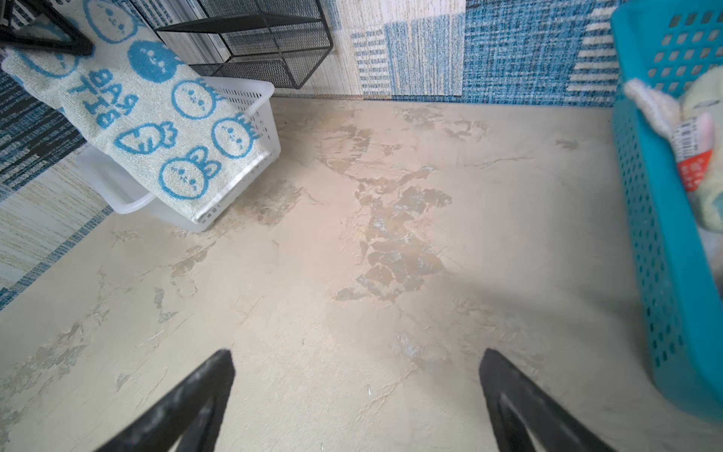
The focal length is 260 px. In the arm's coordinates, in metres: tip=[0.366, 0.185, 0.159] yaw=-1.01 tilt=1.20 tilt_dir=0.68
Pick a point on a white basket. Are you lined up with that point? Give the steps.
White basket: pixel (119, 196)
Going straight down, the gripper lands at: (407, 414)
Offset right in the picture ≈ -0.332 m
Offset up in the picture ≈ 0.219 m
Picture right, in the arm's axes = (cos(yaw), sin(yaw)) = (cos(-1.01), sin(-1.01)) = (0.532, -0.847)
Picture up, in the arm's axes = (-sin(yaw), cos(yaw)) = (0.847, 0.532)
Move = offset right × picture right + offset up × picture up = -0.332 × (0.532, -0.847) + 0.219 × (0.847, 0.532) = (0.009, 0.398) m
New position = tip + move = (0.366, 0.185) + (0.009, 0.398) = (0.375, 0.583) m
Length of the move = √(0.009² + 0.398²) = 0.398 m
Lined up (within 0.02 m)? 0.398 ≥ 0.02, so no
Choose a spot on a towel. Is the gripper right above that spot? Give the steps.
Towel: pixel (136, 101)
Going straight down, the gripper lands at: (407, 414)
Offset right in the picture ≈ -0.256 m
Offset up in the picture ≈ 0.274 m
Picture right, in the arm's axes = (cos(yaw), sin(yaw)) = (cos(-1.01), sin(-1.01)) = (0.532, -0.847)
Picture up, in the arm's axes = (-sin(yaw), cos(yaw)) = (0.847, 0.532)
Move = offset right × picture right + offset up × picture up = -0.256 × (0.532, -0.847) + 0.274 × (0.847, 0.532) = (0.096, 0.363) m
New position = tip + move = (0.366, 0.185) + (0.096, 0.363) = (0.462, 0.548) m
Length of the move = √(0.096² + 0.363²) = 0.375 m
Lined up (within 0.02 m)? 0.375 ≥ 0.02, so no
